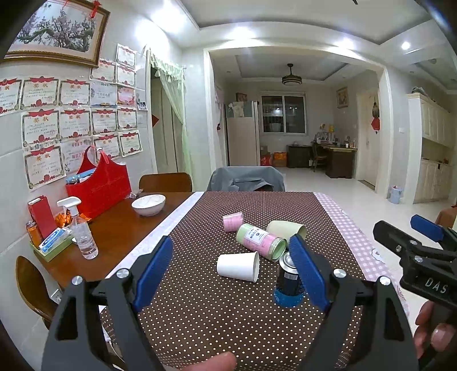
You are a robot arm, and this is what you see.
**Question:** Is the spray bottle @ (89, 246)'s pixel column index in the image lower than the small pink cup @ (234, 221)'s?
**Answer:** yes

**Question:** Which of the two gets the smaller horizontal pixel coordinate, the spray bottle @ (89, 246) or the small pink cup @ (234, 221)?
**Answer:** the spray bottle

